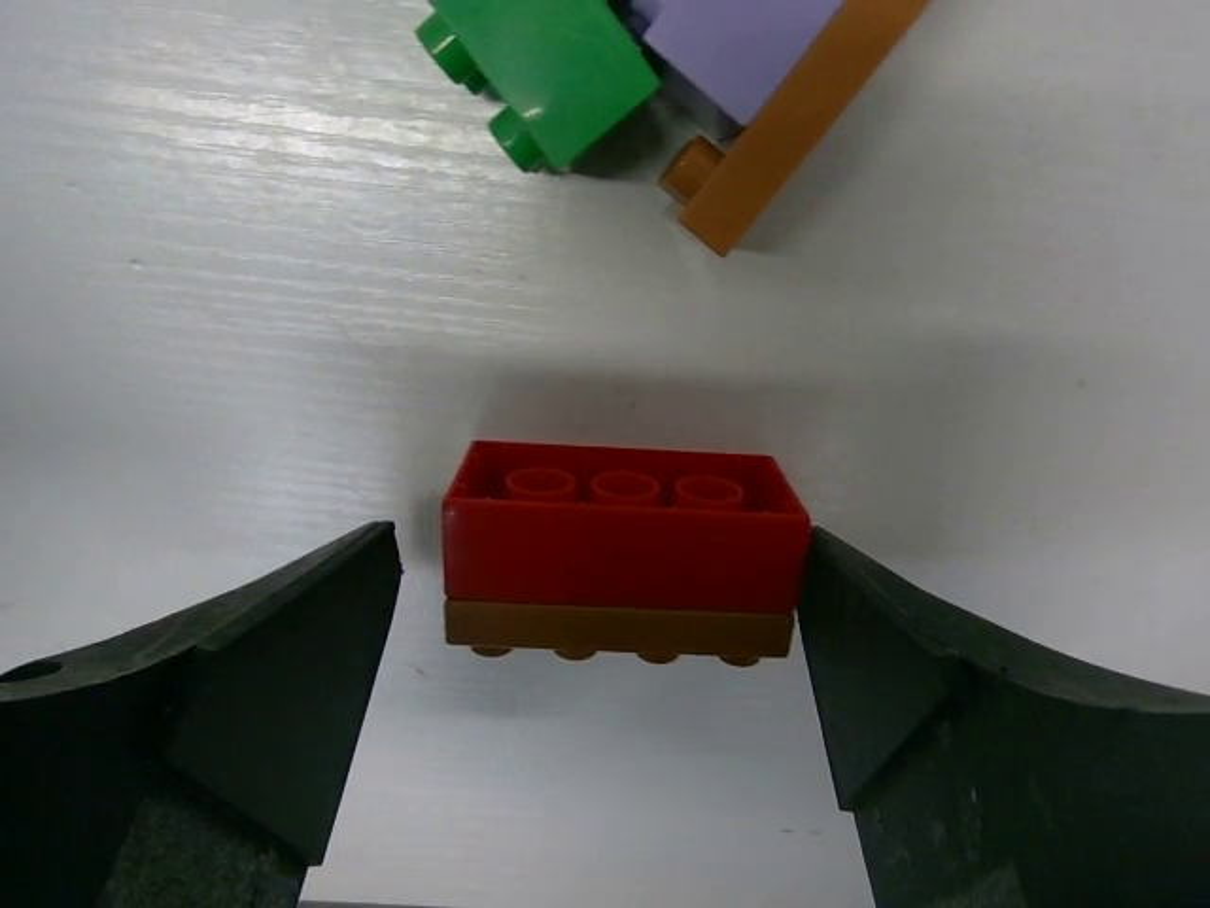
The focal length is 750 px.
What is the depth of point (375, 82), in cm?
13.2
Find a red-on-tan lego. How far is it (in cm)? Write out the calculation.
Pixel: (662, 557)
Opposite edges: (443, 545), (802, 561)
Apparent size = sqrt((802 - 443)^2 + (561 - 545)^2) = 359 px
True size: about 6.3 cm
Depth = focal length * true size / apparent size = 750 * 6.3 / 359 = 13.2 cm
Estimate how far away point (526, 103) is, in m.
0.10
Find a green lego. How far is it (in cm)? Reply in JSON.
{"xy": [560, 61], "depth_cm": 10.3}
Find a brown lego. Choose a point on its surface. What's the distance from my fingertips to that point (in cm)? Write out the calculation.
Where the fingertips would meet: at (592, 544), depth: about 14.9 cm
Brown lego: at (577, 632), depth: about 13.4 cm
Forward = object depth - fingertip depth = 13.4 - 14.9 = -1.5 cm
Right of the fingertips: about -0.2 cm
Down from the fingertips: about 1.4 cm
Total distance = sqrt(forward^2 + right^2 + down^2) = sqrt((-1.5)^2 + (-0.2)^2 + 1.4^2) = 2.1 cm
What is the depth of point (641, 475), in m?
0.15
